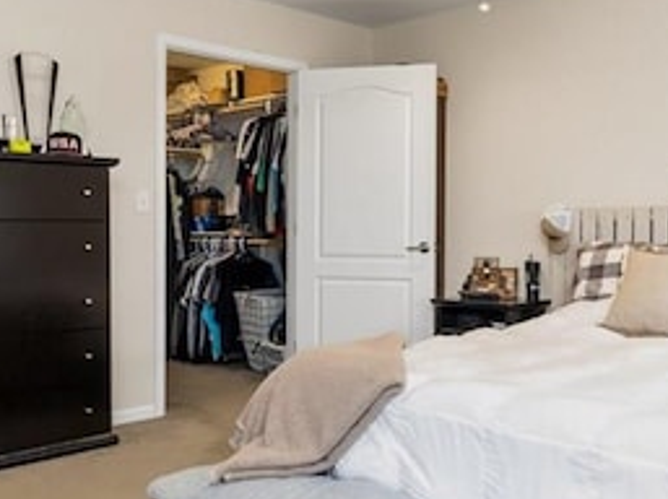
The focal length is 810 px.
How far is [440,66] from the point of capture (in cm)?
530

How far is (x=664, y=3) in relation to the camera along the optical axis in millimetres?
4086

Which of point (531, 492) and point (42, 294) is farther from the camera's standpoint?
point (42, 294)

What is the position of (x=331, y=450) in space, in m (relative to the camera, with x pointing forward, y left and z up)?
(2.46, -0.01, -0.60)

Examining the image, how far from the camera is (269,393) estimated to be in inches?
110

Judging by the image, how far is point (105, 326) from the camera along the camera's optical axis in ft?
13.6

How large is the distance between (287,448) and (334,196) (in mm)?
2613

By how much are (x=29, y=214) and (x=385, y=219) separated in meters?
1.90

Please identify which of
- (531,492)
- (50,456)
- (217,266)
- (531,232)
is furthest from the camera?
(217,266)

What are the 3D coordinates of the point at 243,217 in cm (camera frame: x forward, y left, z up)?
(646, 66, 26)

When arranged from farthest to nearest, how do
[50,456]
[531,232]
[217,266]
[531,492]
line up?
[217,266]
[531,232]
[50,456]
[531,492]

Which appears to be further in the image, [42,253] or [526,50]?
[526,50]

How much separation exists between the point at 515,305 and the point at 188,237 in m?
3.66

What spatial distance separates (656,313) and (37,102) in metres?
3.11

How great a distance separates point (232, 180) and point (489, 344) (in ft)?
14.4

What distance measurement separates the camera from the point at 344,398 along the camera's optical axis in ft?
8.09

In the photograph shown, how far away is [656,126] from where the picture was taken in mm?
4141

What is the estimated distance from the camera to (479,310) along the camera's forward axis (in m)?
4.48

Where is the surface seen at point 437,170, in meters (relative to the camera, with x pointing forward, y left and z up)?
(5.29, -0.70, 0.52)

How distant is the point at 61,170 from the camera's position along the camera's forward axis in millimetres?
4009

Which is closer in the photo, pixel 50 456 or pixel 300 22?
pixel 50 456

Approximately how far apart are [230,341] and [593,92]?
11.4 feet

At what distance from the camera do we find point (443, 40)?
529cm
